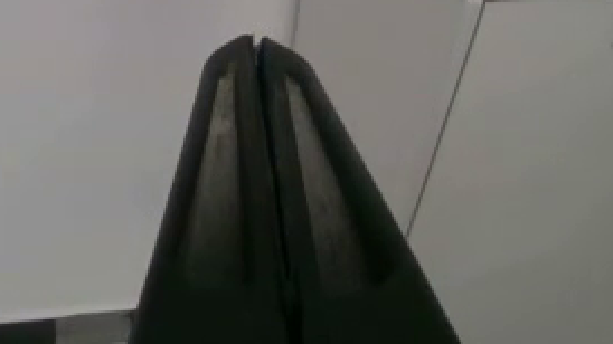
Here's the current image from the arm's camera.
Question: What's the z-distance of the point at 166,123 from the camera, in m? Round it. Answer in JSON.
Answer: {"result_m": 0.63}

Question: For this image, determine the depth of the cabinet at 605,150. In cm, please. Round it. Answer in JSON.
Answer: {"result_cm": 41}

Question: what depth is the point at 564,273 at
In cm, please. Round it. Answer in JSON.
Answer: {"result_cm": 50}

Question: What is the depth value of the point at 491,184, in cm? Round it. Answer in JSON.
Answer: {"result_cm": 40}

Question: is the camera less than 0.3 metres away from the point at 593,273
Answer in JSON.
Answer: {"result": false}

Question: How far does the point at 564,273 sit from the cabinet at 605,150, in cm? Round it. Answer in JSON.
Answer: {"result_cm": 12}

